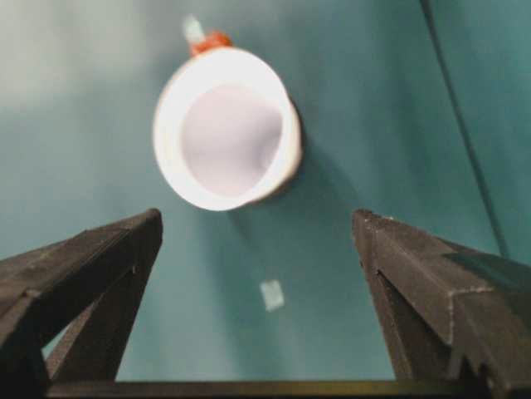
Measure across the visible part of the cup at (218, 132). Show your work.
True span ≈ 7.7 cm
Endpoints: (157, 162), (289, 98)
Apparent span = sqrt((289 - 157)^2 + (162 - 98)^2) = 147 px
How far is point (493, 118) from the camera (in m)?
0.344
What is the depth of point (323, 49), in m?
0.354
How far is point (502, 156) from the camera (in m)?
0.343
